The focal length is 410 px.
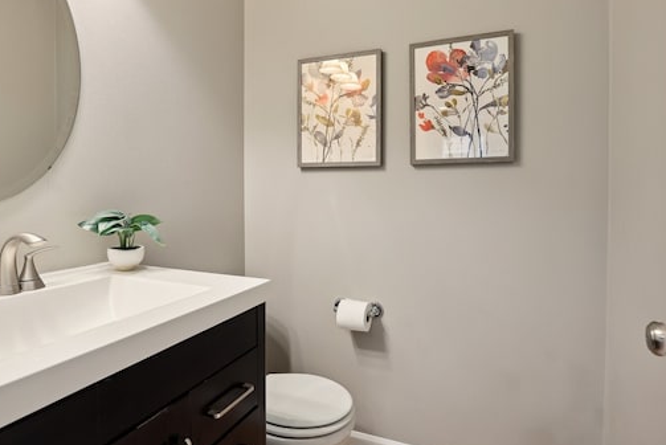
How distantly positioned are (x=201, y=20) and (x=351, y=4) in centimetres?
66

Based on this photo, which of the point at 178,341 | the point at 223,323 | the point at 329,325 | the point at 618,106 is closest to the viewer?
the point at 178,341

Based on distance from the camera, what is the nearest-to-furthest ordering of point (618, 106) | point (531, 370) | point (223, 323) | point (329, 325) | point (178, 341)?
point (178, 341) → point (223, 323) → point (618, 106) → point (531, 370) → point (329, 325)

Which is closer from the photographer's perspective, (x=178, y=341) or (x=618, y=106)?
(x=178, y=341)

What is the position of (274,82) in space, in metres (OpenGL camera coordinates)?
(-0.29, 0.68, -1.97)

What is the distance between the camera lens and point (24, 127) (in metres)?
1.09

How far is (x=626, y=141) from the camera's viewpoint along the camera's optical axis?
131 centimetres

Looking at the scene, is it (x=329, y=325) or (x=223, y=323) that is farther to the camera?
(x=329, y=325)

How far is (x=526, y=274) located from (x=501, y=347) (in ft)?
1.02

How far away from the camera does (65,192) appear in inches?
46.7

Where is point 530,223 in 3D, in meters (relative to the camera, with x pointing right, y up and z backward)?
(0.75, 0.00, -1.61)

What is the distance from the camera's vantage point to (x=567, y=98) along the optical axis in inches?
60.0

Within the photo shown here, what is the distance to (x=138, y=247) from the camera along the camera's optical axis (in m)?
1.28

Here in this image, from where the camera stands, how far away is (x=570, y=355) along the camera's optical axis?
5.21 ft

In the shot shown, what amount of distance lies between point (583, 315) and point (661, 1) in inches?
41.0

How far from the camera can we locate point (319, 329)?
1.96m

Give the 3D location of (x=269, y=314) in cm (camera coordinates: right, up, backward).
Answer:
(-32, -46, -206)

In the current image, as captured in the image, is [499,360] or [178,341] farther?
[499,360]

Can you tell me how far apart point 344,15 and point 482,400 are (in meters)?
1.75

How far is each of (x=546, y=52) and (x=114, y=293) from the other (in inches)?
66.5

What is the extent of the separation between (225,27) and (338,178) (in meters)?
0.89

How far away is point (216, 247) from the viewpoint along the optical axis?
185cm

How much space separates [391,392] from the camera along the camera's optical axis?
185cm
